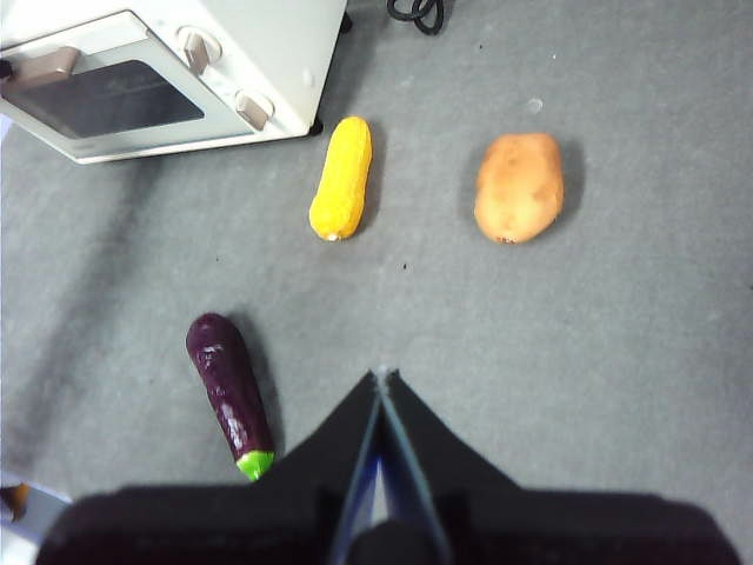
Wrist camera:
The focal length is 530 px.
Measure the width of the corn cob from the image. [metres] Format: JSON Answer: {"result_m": 0.042}
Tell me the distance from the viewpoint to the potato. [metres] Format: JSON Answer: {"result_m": 0.378}
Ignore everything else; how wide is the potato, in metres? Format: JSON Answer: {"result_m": 0.063}
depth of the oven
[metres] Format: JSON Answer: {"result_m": 0.477}
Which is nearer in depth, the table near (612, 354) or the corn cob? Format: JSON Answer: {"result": "table"}
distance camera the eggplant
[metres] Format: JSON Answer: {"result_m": 0.437}
